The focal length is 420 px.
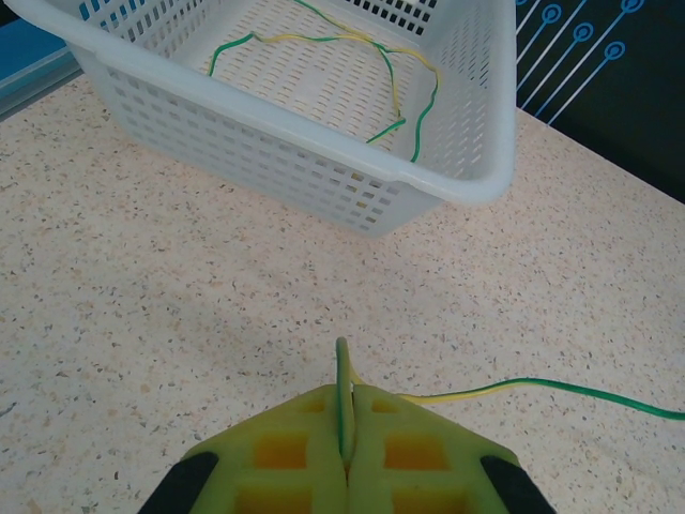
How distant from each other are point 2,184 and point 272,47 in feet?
0.788

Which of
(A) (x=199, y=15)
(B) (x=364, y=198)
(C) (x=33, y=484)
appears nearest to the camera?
(C) (x=33, y=484)

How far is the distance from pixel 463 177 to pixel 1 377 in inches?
10.08

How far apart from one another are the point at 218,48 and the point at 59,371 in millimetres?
274

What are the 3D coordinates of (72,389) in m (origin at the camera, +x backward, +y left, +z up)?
(-0.201, 0.131, -0.065)

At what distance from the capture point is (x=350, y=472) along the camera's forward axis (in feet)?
0.199

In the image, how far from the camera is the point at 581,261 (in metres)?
0.363

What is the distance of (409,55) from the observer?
17.11 inches

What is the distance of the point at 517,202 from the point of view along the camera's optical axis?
37.8 centimetres

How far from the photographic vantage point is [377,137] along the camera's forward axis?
35.4 cm

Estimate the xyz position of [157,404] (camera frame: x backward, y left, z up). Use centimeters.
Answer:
(-20.8, 9.3, -7.4)

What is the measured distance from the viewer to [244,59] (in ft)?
1.168

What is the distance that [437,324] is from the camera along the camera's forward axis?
0.931ft

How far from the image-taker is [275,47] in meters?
0.376

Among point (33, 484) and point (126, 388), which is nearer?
point (33, 484)

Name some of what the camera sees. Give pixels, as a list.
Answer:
- loose yellow-green cable (419, 126)
- yellow-green wire (343, 369)

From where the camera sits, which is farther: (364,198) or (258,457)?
(364,198)

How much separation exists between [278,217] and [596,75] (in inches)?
15.02
